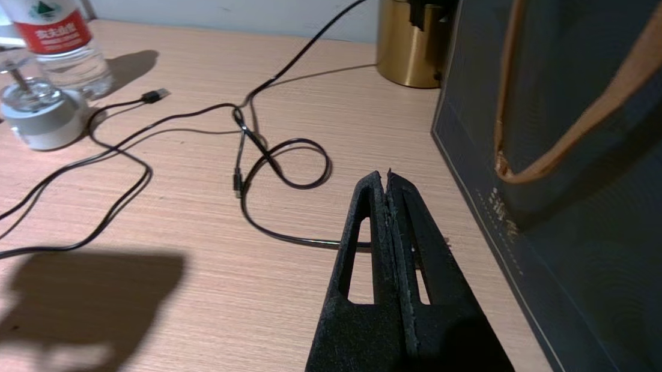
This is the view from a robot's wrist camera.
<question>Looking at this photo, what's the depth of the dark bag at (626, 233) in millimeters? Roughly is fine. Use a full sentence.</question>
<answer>The dark bag at (626, 233) appears at a camera distance of 189 millimetres.</answer>
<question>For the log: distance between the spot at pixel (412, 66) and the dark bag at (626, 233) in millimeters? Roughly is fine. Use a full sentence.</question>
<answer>In the real scene, the spot at pixel (412, 66) and the dark bag at (626, 233) are separated by 358 millimetres, point to point.</answer>
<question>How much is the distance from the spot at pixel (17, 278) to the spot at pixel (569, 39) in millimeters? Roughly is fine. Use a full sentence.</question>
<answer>The spot at pixel (569, 39) lies at a distance from the spot at pixel (17, 278) of about 427 millimetres.</answer>
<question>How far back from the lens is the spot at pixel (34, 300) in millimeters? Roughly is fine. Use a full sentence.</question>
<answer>The camera is separated from the spot at pixel (34, 300) by 304 millimetres.</answer>
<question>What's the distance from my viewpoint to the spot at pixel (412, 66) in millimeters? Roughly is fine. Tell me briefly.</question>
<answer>The depth of the spot at pixel (412, 66) is 496 millimetres.</answer>
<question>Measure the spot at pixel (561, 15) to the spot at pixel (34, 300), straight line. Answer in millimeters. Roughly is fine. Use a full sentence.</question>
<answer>In the real scene, the spot at pixel (561, 15) and the spot at pixel (34, 300) are separated by 411 millimetres, point to point.</answer>
